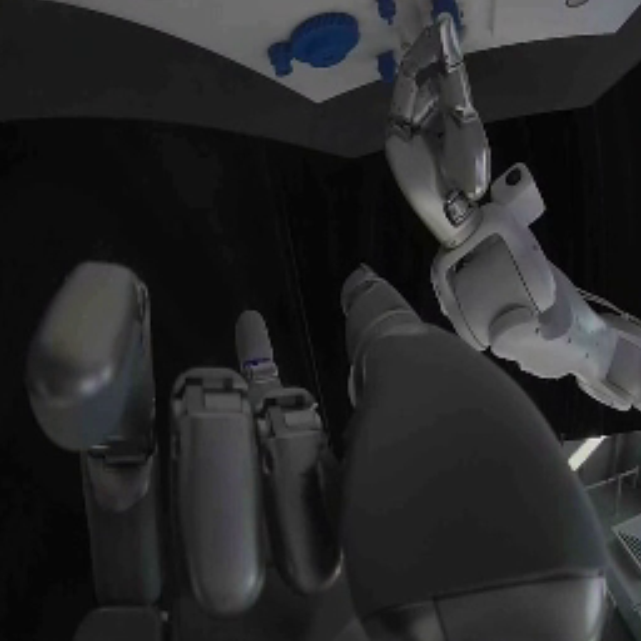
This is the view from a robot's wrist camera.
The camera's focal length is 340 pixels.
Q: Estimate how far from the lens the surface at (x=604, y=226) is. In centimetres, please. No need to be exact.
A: Close to 112 centimetres.
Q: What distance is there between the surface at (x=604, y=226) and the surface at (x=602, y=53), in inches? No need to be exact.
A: Looks like 47 inches.
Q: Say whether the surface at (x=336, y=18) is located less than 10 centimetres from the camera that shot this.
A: No
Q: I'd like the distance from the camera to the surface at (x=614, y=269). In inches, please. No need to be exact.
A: It's roughly 44 inches from the lens.
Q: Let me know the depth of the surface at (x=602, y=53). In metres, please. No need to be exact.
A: It's 0.31 metres away.
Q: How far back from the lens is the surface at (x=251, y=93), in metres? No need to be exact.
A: I'd estimate 0.37 metres.
